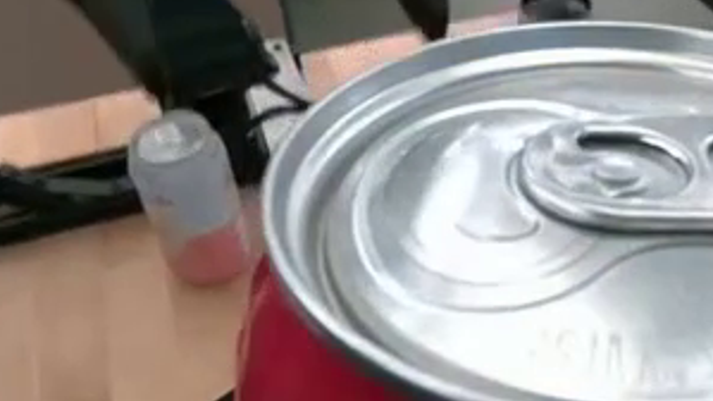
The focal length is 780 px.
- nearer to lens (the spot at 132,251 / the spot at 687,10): the spot at 132,251
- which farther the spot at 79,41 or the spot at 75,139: the spot at 79,41
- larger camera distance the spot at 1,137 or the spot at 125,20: the spot at 1,137
